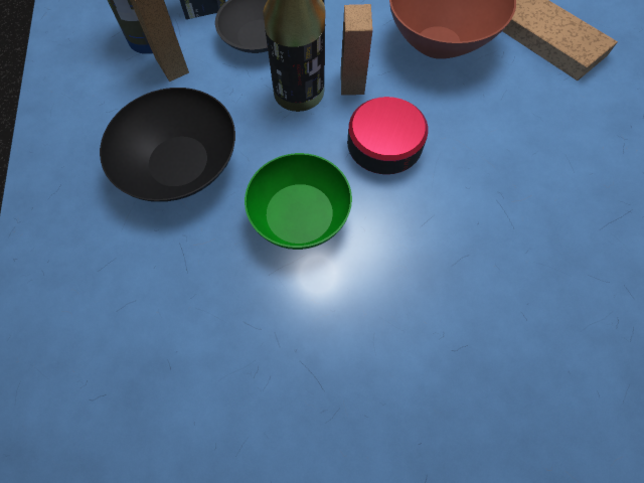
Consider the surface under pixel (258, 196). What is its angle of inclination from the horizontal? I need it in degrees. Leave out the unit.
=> 60
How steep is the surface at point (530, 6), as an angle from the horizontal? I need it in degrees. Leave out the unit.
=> 0
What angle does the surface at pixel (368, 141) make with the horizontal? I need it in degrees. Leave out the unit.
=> 1
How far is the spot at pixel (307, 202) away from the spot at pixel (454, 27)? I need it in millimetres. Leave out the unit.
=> 311
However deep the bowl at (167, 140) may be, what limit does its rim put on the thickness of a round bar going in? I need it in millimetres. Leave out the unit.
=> 144
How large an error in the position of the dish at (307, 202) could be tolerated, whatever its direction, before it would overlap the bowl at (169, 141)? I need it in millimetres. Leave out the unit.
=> 30
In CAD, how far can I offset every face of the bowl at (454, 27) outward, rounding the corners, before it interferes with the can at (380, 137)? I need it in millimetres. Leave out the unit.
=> 66
